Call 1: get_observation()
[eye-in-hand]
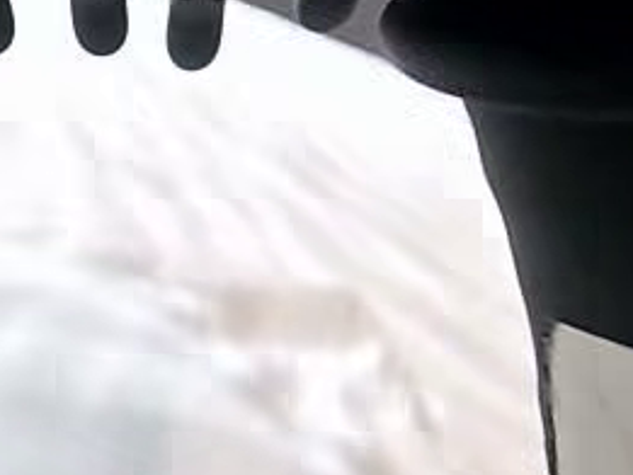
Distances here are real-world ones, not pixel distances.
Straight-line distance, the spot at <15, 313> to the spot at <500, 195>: 17.4 cm.
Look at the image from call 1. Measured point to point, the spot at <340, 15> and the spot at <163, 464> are 12.7 cm apart.
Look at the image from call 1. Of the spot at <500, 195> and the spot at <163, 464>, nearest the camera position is the spot at <500, 195>.
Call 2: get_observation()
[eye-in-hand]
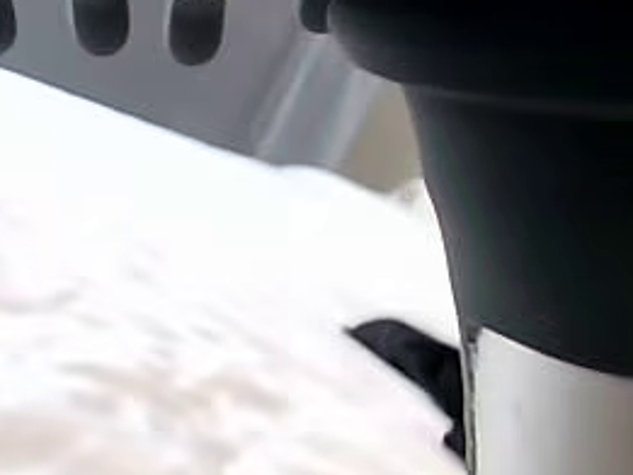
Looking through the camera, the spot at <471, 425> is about 9.2 cm away.
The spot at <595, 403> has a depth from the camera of 7.5 cm.
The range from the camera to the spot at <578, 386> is 7.5 cm.
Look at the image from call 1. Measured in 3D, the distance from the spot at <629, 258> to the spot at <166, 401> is 17.1 cm.
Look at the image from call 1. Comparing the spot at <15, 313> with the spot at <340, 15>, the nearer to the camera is the spot at <340, 15>.
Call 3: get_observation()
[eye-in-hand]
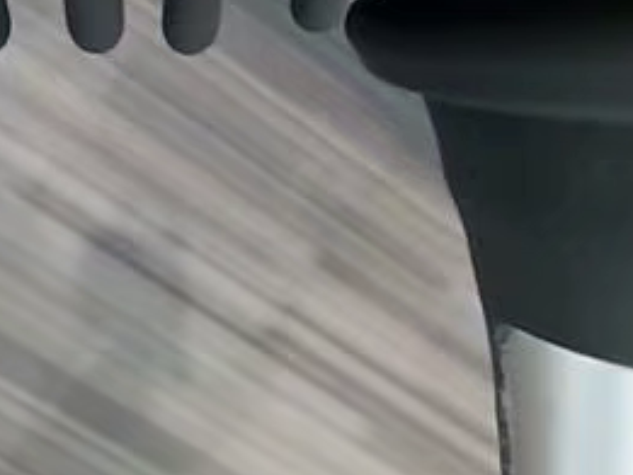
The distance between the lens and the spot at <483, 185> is 7.6 cm.
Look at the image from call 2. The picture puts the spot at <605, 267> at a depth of 6.9 cm.
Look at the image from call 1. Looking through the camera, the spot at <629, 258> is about 7.3 cm away.
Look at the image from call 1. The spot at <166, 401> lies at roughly 22.1 cm from the camera.
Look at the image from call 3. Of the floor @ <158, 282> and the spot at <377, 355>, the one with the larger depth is the spot at <377, 355>.
